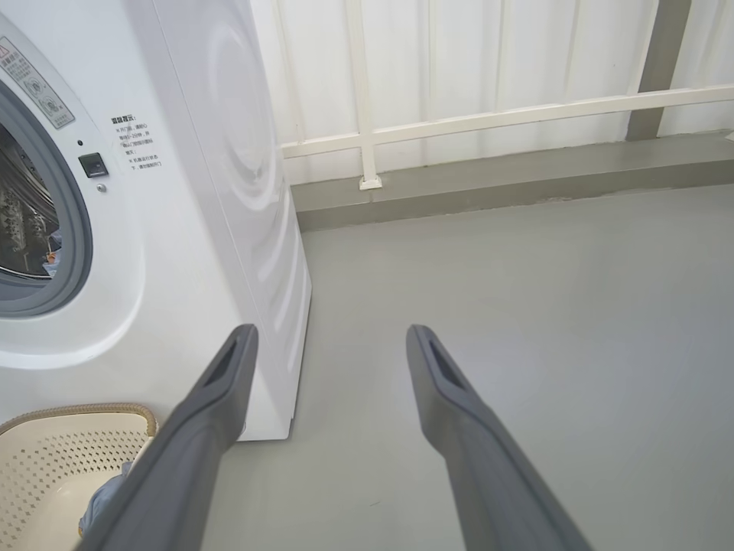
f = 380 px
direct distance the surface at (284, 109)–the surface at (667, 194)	104 cm
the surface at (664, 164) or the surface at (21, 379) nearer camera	the surface at (21, 379)
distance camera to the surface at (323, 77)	102 cm
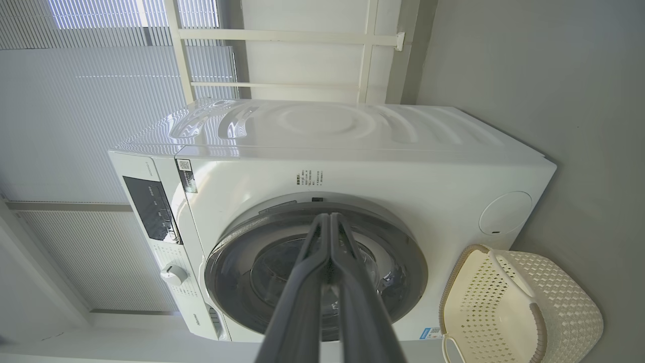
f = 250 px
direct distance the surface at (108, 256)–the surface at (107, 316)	81 cm
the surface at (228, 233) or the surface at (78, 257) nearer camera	the surface at (228, 233)
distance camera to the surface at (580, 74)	38 cm
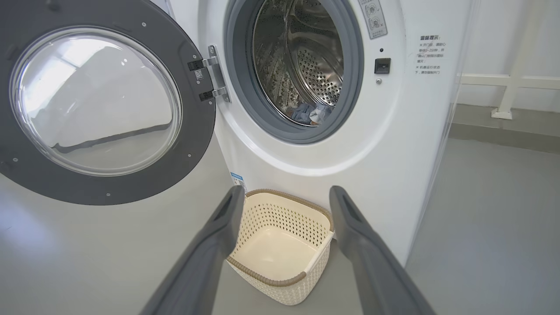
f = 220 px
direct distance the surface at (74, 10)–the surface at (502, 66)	128 cm
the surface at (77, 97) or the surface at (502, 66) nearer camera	the surface at (77, 97)
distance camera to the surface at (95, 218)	85 cm
